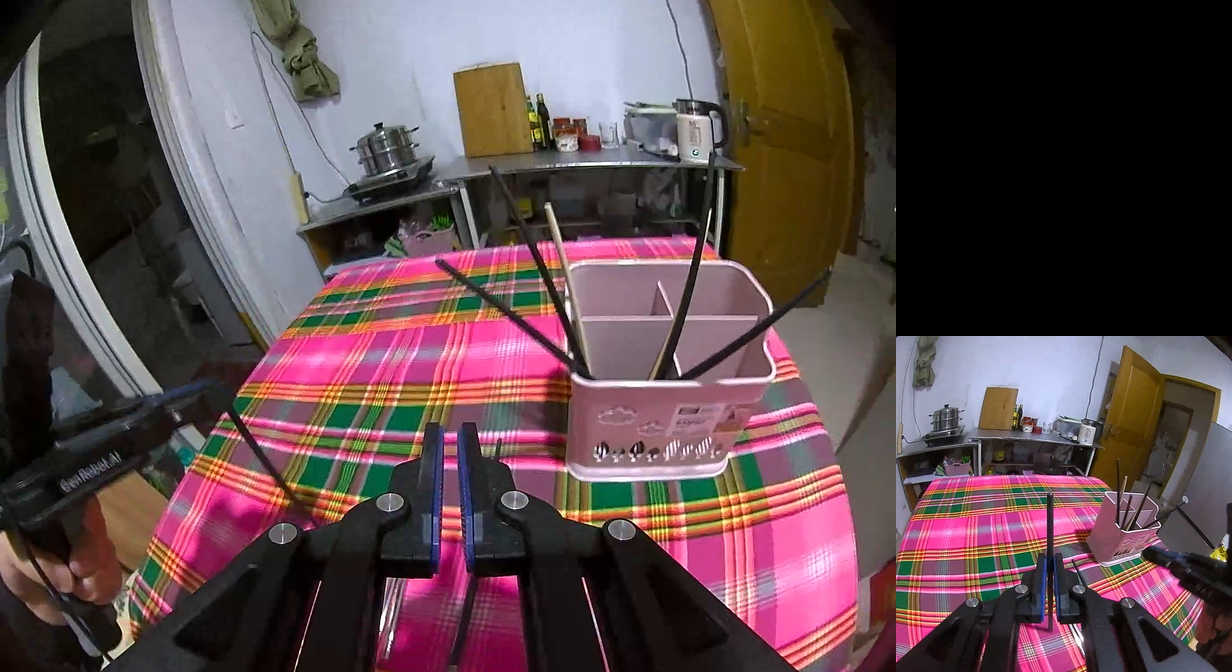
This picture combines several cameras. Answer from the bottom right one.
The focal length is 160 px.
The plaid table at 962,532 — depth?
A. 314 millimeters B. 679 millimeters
A
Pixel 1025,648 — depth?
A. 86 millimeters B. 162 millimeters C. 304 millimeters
B
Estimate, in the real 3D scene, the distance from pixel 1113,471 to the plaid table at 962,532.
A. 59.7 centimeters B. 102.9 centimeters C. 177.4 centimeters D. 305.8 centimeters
C
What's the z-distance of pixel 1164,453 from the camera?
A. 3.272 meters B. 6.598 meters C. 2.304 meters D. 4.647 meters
A
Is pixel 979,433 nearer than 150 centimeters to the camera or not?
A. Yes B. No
A
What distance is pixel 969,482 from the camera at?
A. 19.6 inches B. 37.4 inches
A
